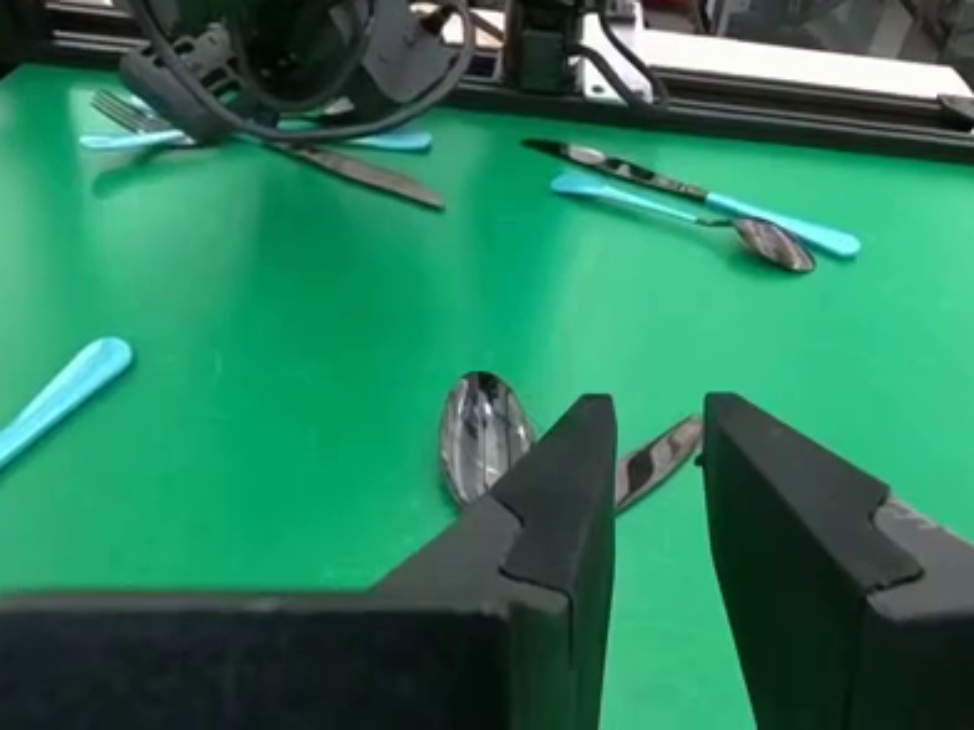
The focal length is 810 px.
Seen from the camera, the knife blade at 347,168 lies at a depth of four hundred ninety-nine millimetres.
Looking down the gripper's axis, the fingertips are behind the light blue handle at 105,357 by two hundred twenty-seven millimetres.
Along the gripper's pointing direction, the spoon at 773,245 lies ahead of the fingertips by three hundred fifty-nine millimetres.
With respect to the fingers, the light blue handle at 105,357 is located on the left.
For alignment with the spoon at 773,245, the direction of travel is right.
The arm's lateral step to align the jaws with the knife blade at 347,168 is one hundred fifty-eight millimetres to the left.
